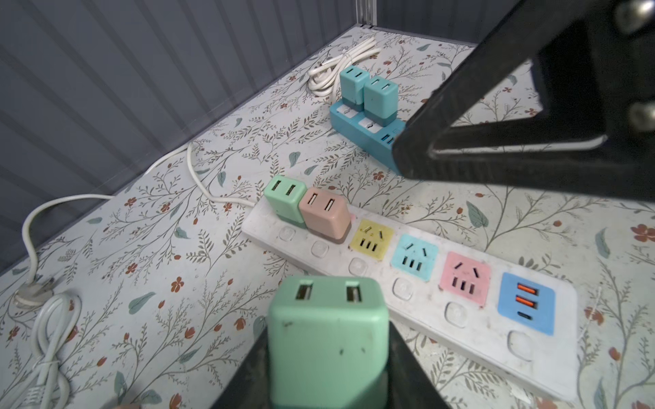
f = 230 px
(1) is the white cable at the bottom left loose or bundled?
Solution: bundled up
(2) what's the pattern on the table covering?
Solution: It has a floral print with thin vines, leaves and small reddish flowers on a pale background.
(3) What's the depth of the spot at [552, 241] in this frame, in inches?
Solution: 8.7
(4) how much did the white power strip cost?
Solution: can't tell from a photo
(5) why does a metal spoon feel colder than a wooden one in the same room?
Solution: Metal conducts heat away from your hand faster than wood does, so it feels colder at the same temperature.
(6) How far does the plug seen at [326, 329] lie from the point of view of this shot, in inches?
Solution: 2.8
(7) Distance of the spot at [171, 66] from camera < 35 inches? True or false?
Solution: True
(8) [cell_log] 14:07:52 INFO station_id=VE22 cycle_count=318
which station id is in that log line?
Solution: The station id is VE22.
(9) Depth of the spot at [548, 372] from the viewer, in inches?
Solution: 6.0
